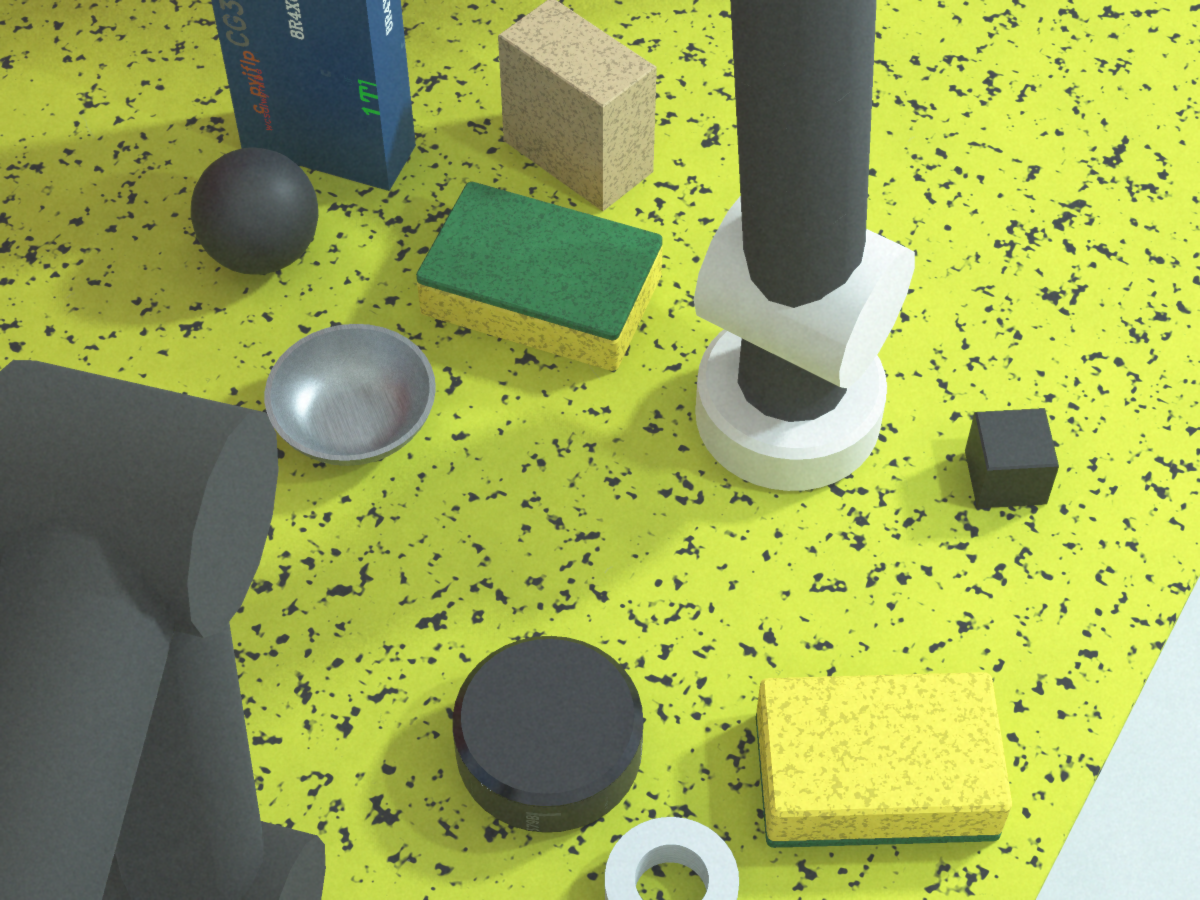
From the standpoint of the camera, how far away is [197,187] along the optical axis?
1068mm

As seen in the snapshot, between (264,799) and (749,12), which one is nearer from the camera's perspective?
(749,12)

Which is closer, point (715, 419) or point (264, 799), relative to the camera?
point (264, 799)

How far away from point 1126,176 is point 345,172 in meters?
0.434

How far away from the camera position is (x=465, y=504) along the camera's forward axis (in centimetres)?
101.7

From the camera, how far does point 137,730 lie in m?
0.507

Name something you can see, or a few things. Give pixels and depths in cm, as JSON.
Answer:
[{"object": "sponge", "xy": [540, 275], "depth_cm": 106.0}, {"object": "bowl", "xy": [350, 394], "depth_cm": 105.1}]

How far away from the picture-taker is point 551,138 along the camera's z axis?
3.670 feet

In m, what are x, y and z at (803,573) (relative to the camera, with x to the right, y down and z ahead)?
(0.099, 0.060, 0.994)

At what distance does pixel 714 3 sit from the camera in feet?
4.016

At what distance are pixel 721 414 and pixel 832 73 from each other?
26.1 cm

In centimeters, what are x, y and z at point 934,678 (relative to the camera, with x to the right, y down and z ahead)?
(15.0, 10.3, 92.1)

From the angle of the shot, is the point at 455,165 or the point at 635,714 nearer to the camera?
the point at 635,714

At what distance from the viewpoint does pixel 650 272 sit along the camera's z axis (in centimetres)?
107.1

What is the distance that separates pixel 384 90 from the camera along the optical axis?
1.083 metres

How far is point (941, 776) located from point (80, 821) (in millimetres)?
494

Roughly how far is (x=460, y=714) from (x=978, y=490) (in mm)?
284

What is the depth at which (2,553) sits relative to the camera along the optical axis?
523 millimetres
